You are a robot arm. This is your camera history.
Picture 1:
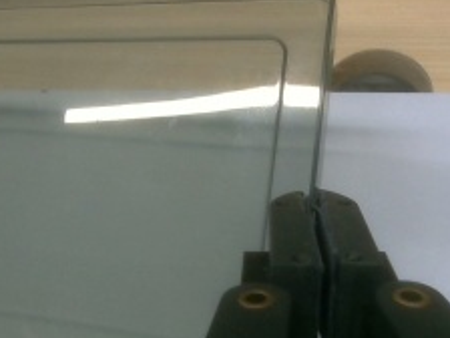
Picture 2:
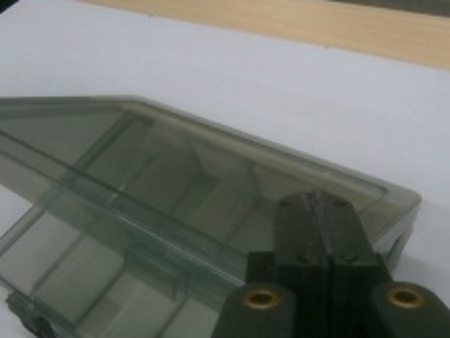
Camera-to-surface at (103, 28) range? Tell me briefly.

46.9 cm, roughly.

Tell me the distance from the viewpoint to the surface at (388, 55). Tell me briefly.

Close to 37.4 cm.

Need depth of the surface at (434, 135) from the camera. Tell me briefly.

Close to 28.0 cm.

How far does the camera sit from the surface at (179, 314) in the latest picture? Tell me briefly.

About 24.1 cm.

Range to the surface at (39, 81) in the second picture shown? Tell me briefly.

It's roughly 43.4 cm from the lens.

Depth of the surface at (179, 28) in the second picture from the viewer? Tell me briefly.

Estimated at 43.8 cm.

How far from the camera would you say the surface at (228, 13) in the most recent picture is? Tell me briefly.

It's roughly 47.6 cm from the lens.

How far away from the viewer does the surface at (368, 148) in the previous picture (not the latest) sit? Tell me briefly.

Its depth is about 16.3 cm.

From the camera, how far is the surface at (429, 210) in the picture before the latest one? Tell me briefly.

It's roughly 14.7 cm from the lens.

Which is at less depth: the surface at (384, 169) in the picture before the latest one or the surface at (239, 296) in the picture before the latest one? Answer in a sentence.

The surface at (239, 296) in the picture before the latest one is nearer the lens.

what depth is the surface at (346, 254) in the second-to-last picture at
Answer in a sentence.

The camera is 7.7 cm from the surface at (346, 254) in the second-to-last picture.

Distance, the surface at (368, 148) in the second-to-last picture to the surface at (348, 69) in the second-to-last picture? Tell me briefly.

5.6 cm or so.

